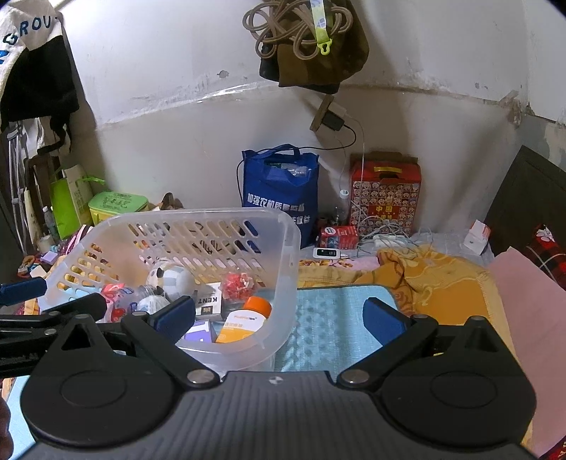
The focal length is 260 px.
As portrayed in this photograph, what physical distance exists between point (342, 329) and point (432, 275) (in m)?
0.493

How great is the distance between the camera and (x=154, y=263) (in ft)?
1.186

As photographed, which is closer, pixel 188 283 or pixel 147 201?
pixel 188 283

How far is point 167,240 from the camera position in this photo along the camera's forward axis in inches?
13.25

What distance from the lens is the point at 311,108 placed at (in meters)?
0.794

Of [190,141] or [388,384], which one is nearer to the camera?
[388,384]

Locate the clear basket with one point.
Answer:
(287, 244)

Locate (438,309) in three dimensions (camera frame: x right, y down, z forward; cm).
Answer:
(37.8, 17.6, 53.4)

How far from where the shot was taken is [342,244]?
0.943 m

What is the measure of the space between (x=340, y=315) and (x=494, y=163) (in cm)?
99.3

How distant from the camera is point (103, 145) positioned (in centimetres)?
90.7

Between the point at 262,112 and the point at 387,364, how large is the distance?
88.4cm

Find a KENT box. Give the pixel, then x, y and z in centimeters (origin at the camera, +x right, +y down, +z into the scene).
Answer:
(209, 303), at (-9.1, 8.5, 32.0)

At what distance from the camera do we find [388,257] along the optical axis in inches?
30.32

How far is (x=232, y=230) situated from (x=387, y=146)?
741 millimetres

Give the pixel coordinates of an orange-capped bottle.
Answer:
[244,318]

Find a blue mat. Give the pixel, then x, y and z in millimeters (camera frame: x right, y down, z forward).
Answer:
[329, 318], at (62, 104, 317)

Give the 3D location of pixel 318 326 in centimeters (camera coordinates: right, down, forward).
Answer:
(4.7, 11.1, 30.9)

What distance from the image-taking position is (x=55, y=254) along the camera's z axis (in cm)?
91.1

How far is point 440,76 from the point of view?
0.652 m

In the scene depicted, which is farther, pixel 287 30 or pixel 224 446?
pixel 287 30

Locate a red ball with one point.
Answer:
[239, 283]
